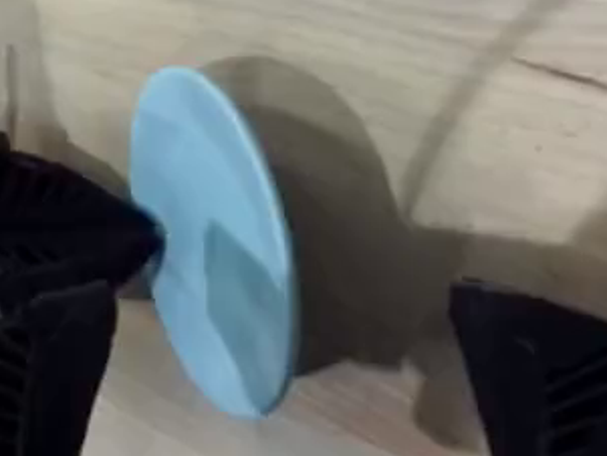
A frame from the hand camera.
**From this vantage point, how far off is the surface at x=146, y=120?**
Looking through the camera, the surface at x=146, y=120 is about 256 mm away.

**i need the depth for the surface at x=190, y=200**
The camera sees the surface at x=190, y=200 at a depth of 243 mm.

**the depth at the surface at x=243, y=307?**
Seen from the camera, the surface at x=243, y=307 lies at a depth of 225 mm.

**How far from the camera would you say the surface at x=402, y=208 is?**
The distance between the camera and the surface at x=402, y=208 comes out to 235 mm.

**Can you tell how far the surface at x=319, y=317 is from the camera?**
The z-distance from the camera to the surface at x=319, y=317 is 259 mm.

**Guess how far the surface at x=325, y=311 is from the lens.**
The depth of the surface at x=325, y=311 is 257 mm.

